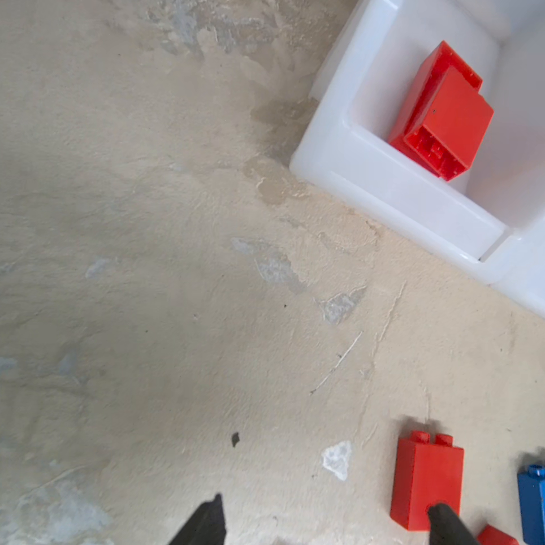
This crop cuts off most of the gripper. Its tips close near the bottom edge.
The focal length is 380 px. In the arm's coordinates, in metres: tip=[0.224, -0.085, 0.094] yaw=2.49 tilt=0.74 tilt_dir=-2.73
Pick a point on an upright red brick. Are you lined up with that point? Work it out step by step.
Upright red brick: pixel (425, 480)
Spot straight below the gripper: (245, 461)
Offset right in the picture ≈ 0.087 m
Offset up in the picture ≈ -0.013 m
Picture right, in the arm's axes = (cos(yaw), sin(yaw)) = (cos(2.49), sin(2.49)) = (-0.795, 0.606)
Picture up, in the arm's axes = (-sin(yaw), cos(yaw)) = (-0.606, -0.795)
Move = offset right × picture right + offset up × picture up = 0.087 × (-0.795, 0.606) + (-0.013) × (-0.606, -0.795) = (-0.061, 0.063) m
New position = tip + move = (0.224, -0.085) + (-0.061, 0.063) = (0.163, -0.022) m
Distance to move = √((-0.061)² + 0.063²) = 0.088 m
Lined up (within 0.02 m)? 0.088 ≥ 0.02, so no
